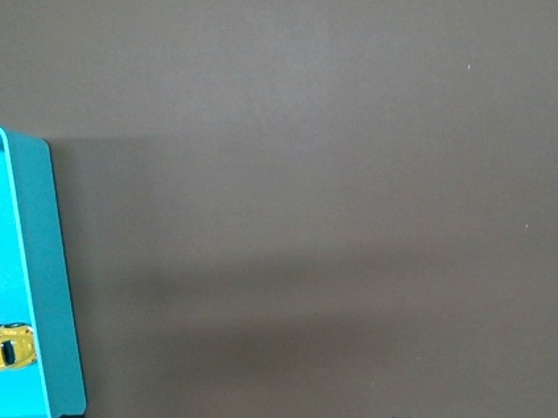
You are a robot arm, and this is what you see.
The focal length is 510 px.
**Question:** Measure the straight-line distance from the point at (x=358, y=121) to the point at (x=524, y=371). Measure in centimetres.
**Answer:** 33.1 centimetres

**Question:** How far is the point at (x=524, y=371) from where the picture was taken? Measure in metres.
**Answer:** 0.557 metres

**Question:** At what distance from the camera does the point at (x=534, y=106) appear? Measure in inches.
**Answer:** 20.5 inches

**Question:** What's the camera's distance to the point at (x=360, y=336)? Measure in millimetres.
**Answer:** 549 millimetres

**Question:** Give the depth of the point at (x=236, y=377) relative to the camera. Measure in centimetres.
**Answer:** 55.3 centimetres

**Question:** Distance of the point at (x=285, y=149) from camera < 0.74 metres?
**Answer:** Yes

